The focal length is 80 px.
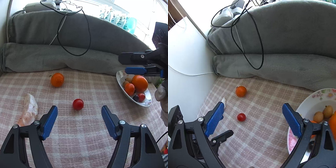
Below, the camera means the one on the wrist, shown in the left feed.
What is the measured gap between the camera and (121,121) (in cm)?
7.5

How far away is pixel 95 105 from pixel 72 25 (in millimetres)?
251

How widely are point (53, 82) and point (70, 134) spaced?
0.124 metres

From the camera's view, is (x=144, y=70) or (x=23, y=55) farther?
(x=23, y=55)

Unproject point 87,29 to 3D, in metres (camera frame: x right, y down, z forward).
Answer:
(0.015, -0.185, 0.225)

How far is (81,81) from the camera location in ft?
0.787

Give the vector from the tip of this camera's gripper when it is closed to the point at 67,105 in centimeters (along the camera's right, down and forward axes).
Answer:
(-3.0, 1.0, 4.1)

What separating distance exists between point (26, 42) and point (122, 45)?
1.233 feet

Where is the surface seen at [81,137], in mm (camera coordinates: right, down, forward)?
(-3, 101, 124)

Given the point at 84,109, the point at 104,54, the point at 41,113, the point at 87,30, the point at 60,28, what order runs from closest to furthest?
1. the point at 41,113
2. the point at 84,109
3. the point at 60,28
4. the point at 87,30
5. the point at 104,54

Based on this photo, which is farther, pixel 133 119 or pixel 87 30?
pixel 87 30

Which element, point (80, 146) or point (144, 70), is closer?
point (80, 146)

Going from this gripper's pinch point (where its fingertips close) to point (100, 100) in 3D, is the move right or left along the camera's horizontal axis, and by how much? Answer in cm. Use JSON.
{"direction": "right", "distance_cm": 5.2}

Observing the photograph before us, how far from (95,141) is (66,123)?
6.7 cm

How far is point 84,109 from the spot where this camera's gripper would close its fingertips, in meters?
0.049

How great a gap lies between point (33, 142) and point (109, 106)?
189 mm

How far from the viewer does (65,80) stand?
22.4 cm

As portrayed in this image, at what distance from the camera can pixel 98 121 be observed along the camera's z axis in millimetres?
159

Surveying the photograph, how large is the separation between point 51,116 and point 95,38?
27.6 centimetres

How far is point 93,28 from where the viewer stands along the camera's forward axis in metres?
0.226

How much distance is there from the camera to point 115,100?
0.220m

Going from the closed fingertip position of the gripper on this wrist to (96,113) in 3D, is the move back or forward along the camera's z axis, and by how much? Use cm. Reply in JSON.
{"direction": "forward", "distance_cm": 4.4}

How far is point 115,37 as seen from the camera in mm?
256

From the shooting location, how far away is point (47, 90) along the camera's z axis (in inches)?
7.20

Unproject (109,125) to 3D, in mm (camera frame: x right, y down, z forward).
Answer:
(31, 48, 81)

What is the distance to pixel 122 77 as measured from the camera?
0.288 metres

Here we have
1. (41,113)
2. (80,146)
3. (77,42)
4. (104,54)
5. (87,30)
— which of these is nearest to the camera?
(80,146)
